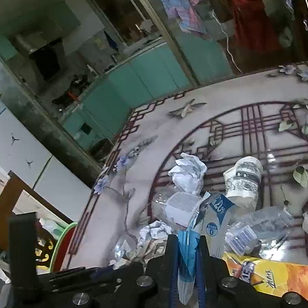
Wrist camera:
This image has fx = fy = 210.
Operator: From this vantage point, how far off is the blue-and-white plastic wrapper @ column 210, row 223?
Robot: About 0.15 meters.
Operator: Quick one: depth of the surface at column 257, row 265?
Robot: Roughly 0.18 meters.
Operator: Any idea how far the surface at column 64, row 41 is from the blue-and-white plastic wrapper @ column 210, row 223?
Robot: I get 3.85 meters.
